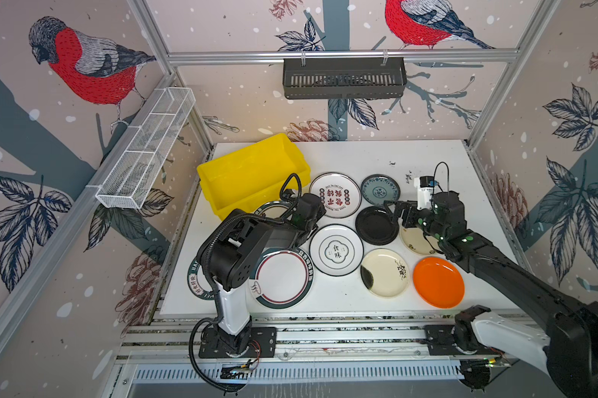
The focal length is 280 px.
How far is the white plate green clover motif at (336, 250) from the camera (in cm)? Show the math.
Edge pixels: (309, 250), (364, 250)
Real size ≈ 18.1 cm
Size in the image = 364 - 309 = 55 px
Distance = focal length · real size / size in the image = 280 · 18.1 / 55 = 92.1 cm
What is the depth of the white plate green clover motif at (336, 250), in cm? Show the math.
Edge pixels: (336, 224), (336, 277)
Real size ≈ 17.2 cm
Size in the image = 277 - 224 = 53 px
Distance = focal length · real size / size in the image = 280 · 17.2 / 53 = 90.9 cm
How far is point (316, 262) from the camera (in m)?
0.89
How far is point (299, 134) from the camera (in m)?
1.27
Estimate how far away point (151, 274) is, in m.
0.88
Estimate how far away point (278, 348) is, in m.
0.74
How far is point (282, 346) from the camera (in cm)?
74.5
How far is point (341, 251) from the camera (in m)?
0.91
